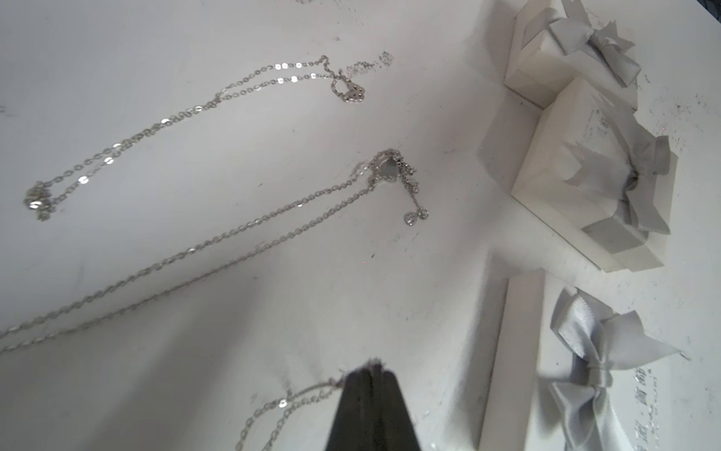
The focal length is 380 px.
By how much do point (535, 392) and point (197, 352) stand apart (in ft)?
0.417

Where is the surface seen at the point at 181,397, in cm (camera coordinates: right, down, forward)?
(-6.0, 5.3, 13.7)

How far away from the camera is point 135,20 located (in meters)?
0.167

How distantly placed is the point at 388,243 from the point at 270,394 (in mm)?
75

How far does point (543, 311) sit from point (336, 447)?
123mm

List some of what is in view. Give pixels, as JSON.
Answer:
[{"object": "thin silver necklace", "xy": [276, 426]}]

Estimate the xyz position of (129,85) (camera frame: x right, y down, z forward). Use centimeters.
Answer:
(-10.0, -5.7, 15.9)

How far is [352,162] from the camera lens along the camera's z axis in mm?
184

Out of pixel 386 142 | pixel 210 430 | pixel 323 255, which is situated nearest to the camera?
pixel 210 430

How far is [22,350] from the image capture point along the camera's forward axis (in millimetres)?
127

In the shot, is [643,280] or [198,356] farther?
[643,280]

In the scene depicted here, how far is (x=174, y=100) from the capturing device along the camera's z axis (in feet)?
0.536

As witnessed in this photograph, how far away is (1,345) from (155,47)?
120 millimetres

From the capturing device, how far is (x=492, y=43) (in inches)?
9.64

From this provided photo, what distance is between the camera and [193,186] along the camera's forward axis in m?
0.156

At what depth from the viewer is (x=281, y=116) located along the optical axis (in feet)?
0.585

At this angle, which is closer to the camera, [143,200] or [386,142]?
[143,200]

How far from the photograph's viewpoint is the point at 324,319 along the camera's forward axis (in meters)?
0.160
